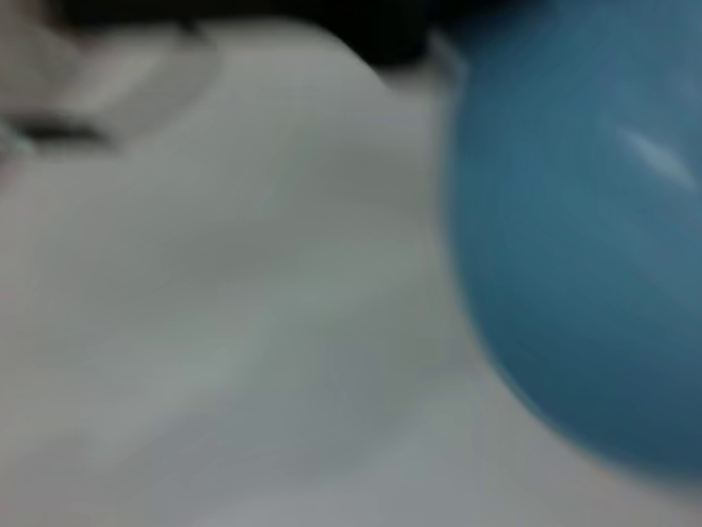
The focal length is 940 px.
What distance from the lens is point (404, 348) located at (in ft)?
1.222

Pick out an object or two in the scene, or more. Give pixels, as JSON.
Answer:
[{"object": "bowl", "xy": [660, 225]}]

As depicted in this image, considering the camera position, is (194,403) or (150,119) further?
(150,119)

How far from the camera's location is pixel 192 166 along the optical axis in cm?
51.1

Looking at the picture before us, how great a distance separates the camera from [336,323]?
0.396 meters

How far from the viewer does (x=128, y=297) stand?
1.545 ft

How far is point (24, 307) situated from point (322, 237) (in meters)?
0.188

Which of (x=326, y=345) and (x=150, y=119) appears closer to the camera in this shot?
(x=326, y=345)

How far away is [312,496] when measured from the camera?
35.3 cm

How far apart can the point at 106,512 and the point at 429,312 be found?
0.525ft

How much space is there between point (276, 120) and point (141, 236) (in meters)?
0.094

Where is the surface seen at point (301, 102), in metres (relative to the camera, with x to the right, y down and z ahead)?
(-0.026, -0.084, 0.496)

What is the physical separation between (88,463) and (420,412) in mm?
160

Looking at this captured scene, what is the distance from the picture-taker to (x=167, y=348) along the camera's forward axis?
43.3 centimetres

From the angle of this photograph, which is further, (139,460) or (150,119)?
(150,119)

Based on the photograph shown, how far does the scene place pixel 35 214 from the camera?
22.22 inches

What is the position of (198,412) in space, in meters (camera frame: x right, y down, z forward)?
(-0.065, 0.064, 0.403)

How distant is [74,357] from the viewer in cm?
46.5
